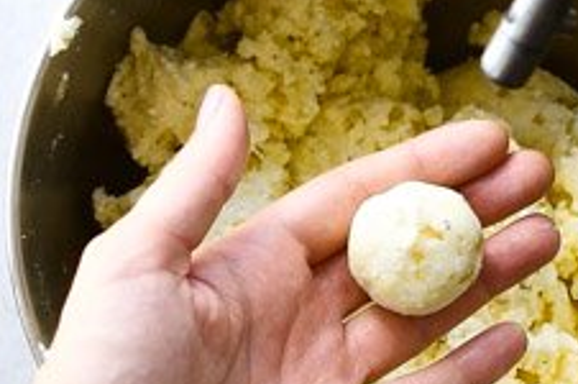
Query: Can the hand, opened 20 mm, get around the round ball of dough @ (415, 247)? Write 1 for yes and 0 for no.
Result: 0
